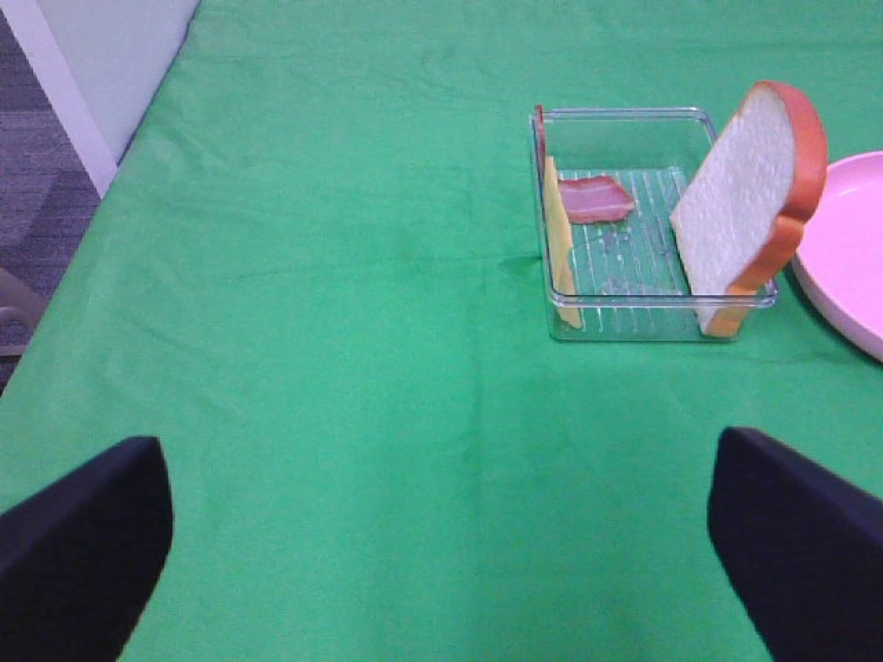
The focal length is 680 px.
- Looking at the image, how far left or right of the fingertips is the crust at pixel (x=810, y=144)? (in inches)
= 7.8 to the right
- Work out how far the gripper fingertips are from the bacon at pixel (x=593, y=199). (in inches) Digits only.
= 16.9
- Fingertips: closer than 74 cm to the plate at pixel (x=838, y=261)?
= yes
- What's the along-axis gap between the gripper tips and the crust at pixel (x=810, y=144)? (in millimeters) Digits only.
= 260
